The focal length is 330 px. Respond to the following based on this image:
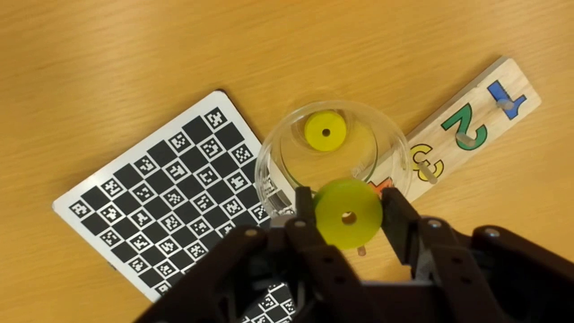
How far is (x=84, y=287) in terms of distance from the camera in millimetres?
378

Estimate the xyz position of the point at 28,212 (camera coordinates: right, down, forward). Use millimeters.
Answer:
(-266, 50, 336)

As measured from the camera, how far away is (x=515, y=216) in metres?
0.34

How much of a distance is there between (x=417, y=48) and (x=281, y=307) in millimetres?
300

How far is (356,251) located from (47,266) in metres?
0.34

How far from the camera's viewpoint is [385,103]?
11.40 inches

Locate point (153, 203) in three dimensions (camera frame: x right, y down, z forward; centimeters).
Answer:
(-12.9, 3.8, 31.5)

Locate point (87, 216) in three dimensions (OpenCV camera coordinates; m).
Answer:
(-0.192, 0.051, 0.316)

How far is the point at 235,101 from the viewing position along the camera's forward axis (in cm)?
28.9

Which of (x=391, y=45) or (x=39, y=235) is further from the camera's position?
(x=39, y=235)

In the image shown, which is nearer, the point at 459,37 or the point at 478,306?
the point at 478,306

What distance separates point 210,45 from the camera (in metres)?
0.27

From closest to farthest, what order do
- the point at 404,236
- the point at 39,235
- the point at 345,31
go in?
the point at 404,236
the point at 345,31
the point at 39,235

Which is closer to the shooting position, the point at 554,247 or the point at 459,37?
the point at 459,37

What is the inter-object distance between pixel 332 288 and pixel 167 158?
248 mm

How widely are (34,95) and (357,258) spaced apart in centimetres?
34.7

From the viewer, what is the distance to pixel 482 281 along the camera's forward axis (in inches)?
3.46

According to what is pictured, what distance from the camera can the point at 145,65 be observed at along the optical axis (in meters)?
0.28

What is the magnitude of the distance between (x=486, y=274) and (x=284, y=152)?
0.21 meters

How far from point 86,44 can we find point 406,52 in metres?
0.26

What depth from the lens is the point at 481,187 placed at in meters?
0.32

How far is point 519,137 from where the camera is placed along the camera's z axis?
30.2 cm

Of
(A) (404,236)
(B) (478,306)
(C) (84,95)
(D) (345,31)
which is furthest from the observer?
(C) (84,95)
